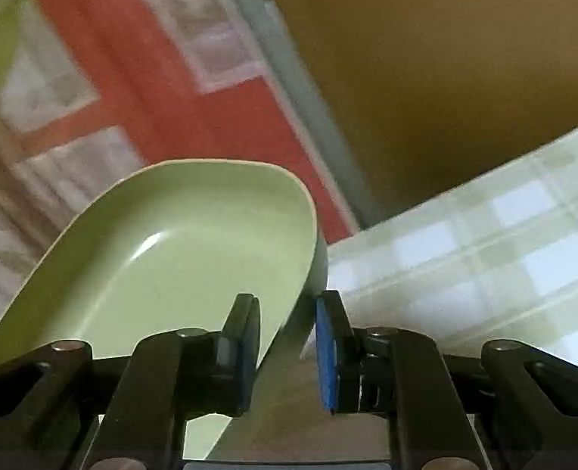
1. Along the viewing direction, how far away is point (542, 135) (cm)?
Around 39.9 cm
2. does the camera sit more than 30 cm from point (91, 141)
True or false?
True
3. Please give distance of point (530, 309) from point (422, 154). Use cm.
Around 17.8 cm
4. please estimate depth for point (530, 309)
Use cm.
Around 26.7 cm
